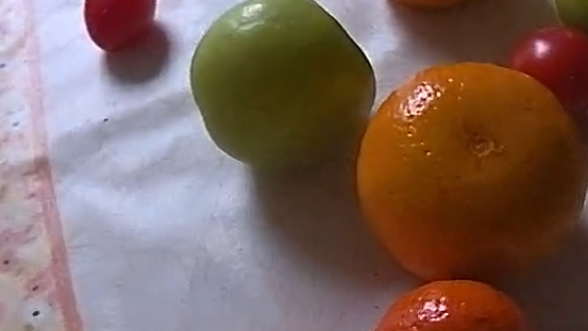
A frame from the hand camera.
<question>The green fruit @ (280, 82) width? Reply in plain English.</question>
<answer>Close to 4.8 centimeters.</answer>
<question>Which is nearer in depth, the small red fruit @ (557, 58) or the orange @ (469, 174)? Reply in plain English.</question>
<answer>That's the orange.</answer>
